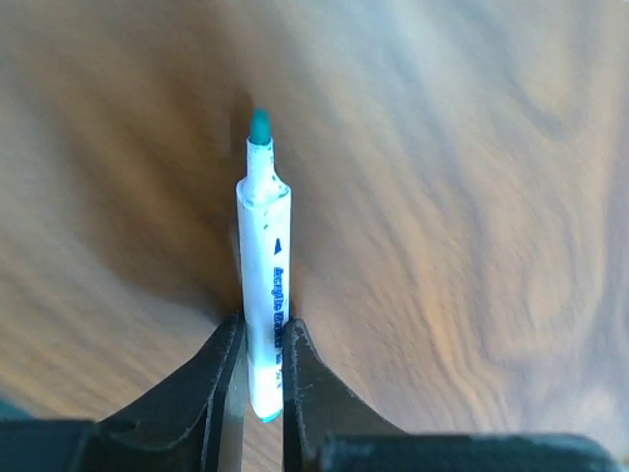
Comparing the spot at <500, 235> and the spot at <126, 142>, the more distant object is the spot at <500, 235>.
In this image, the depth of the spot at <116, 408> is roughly 6.4 inches.
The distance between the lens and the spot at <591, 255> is 6.3 inches.
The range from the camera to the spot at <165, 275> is 5.1 inches.
